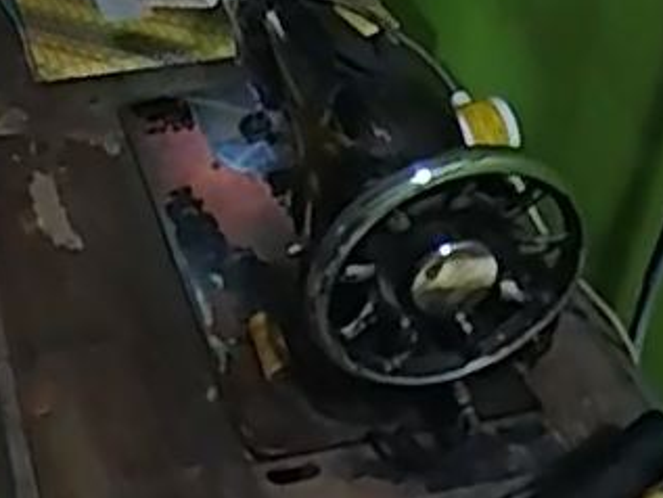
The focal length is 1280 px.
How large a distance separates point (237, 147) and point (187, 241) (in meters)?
0.110

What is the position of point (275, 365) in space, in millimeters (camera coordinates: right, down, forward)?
(-33, 68, 753)

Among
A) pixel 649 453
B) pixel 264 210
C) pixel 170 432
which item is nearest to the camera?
pixel 649 453

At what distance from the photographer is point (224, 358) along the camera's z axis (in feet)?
2.542

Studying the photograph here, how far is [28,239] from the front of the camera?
0.839 metres

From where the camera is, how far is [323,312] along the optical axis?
0.633 m

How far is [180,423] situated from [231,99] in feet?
1.038

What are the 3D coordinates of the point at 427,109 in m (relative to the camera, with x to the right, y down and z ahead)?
(0.048, -0.071, 0.656)

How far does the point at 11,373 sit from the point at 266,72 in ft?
0.893

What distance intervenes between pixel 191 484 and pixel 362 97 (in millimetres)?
228

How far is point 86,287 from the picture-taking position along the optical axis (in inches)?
32.24

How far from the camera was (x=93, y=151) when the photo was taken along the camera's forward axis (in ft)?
3.004

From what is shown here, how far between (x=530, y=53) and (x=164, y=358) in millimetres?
407

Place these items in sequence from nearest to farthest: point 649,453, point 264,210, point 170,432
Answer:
point 649,453
point 170,432
point 264,210

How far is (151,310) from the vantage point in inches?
31.64

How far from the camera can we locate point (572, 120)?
38.43 inches

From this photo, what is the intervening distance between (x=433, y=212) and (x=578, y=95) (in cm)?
38.9

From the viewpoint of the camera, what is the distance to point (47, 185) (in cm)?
89.2

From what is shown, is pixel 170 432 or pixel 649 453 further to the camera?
pixel 170 432

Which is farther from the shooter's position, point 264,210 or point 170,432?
point 264,210

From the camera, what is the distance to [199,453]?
711mm

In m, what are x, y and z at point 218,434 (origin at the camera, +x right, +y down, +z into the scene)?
(-0.064, 0.104, 0.724)
